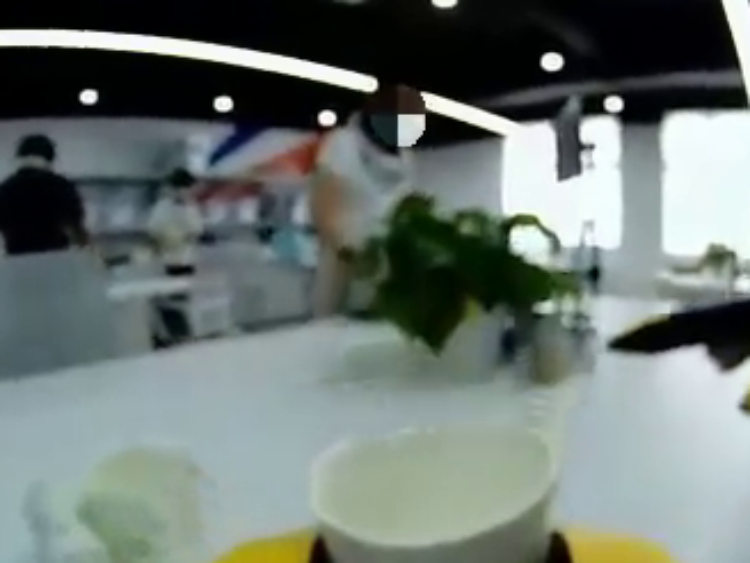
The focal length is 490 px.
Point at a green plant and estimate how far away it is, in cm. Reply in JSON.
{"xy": [440, 266], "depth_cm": 70.9}
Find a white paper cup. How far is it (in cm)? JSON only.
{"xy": [435, 513], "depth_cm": 9.0}
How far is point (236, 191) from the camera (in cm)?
505.2
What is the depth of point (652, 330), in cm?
30.9
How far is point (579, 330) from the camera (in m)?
0.795
